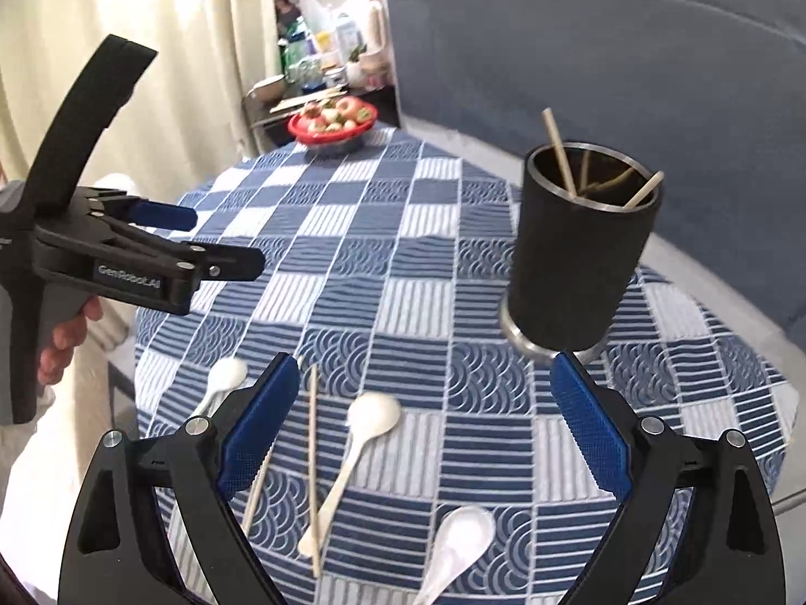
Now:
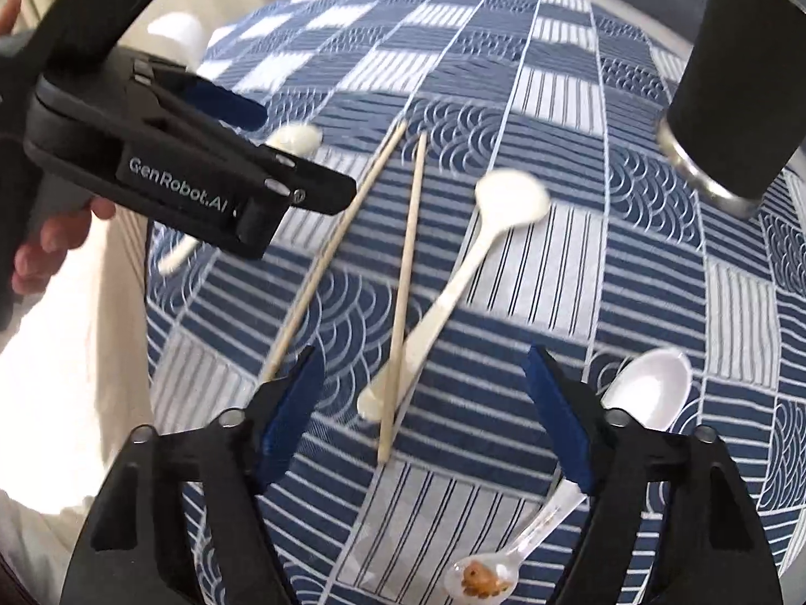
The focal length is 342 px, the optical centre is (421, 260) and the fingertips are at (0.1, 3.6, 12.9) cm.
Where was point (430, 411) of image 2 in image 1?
[341, 548]
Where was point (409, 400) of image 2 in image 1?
[327, 543]
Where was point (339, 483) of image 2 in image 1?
[297, 590]
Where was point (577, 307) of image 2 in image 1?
[423, 479]
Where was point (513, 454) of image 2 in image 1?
[394, 568]
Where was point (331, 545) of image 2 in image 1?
out of view
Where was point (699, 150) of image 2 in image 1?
[532, 330]
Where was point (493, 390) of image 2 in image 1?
[376, 534]
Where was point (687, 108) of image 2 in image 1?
[517, 299]
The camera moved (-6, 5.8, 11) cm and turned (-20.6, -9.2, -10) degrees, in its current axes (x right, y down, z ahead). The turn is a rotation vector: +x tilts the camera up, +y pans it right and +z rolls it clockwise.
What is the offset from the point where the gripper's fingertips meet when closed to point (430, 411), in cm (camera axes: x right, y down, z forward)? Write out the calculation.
In image 1: (341, 548)
Lens distortion: too large to triangulate
Depth by eye ≈ 14.5 cm
Right of the camera ≈ 0.4 cm
Down from the camera ≈ 6.9 cm
From the fingertips = (right, down, depth) - fingertips = (0.4, 6.9, 14.5) - (0.1, 3.6, 12.9) = (0.3, 3.3, 1.6) cm
If I closed now, would that point be between the fingertips? no
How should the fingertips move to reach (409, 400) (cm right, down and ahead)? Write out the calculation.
In image 1: (327, 543)
Lens distortion: too large to triangulate
Depth by eye ≈ 14.9 cm
Right of the camera ≈ -0.6 cm
Down from the camera ≈ 6.5 cm
From the fingertips = (right, down, depth) - fingertips = (-0.6, 6.5, 14.9) - (0.1, 3.6, 12.9) = (-0.7, 2.9, 2.0) cm
If I closed now, would that point be between the fingertips? no
